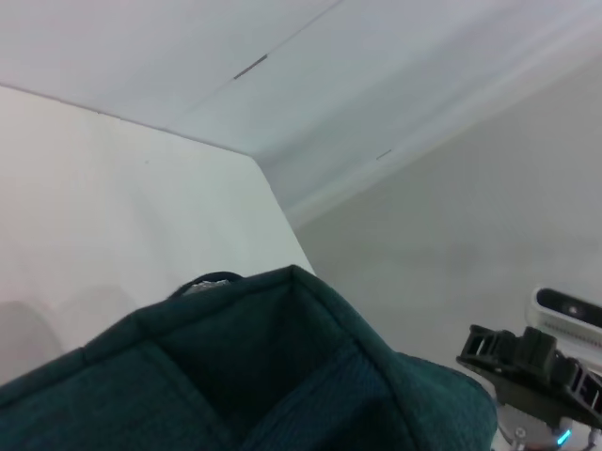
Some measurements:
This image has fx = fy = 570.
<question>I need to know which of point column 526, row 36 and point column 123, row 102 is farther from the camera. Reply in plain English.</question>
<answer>Between point column 123, row 102 and point column 526, row 36, the one that lies farther from the camera is point column 526, row 36.</answer>
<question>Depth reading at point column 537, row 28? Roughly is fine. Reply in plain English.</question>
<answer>In this image, the depth of point column 537, row 28 is roughly 90 cm.</answer>
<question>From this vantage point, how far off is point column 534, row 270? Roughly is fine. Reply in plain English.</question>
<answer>From where the picture was taken, point column 534, row 270 is about 145 cm away.</answer>
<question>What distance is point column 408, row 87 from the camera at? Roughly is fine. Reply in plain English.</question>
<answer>Looking through the camera, point column 408, row 87 is about 89 cm away.</answer>
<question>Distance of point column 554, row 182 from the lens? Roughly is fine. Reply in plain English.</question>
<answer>Point column 554, row 182 has a depth from the camera of 142 cm.</answer>
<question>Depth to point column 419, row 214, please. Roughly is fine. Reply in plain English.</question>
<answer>Relative to the camera, point column 419, row 214 sits at a depth of 150 cm.</answer>
